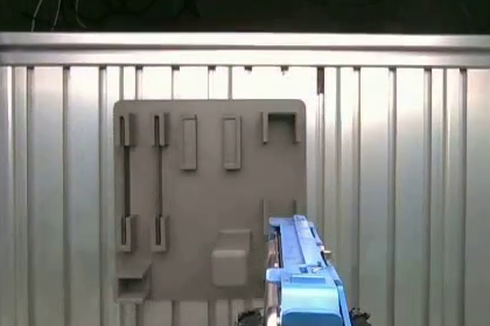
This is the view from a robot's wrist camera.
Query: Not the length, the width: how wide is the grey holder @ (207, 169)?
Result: I'd say 20.2 cm.
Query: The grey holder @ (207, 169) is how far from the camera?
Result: I'd estimate 49.6 cm.
